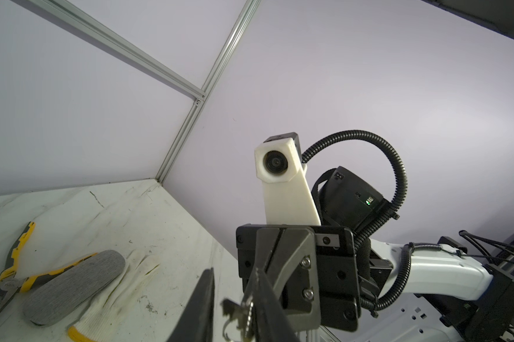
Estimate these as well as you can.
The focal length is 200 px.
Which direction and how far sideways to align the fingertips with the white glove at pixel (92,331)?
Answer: Centering the tool tip on the white glove at pixel (92,331) calls for a sideways translation of 23.5 centimetres left.
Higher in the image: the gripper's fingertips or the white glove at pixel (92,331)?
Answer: The gripper's fingertips are higher in the image.
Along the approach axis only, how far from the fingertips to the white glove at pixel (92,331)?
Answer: Looking down the gripper's axis, the fingertips are behind the white glove at pixel (92,331) by 12.0 centimetres.
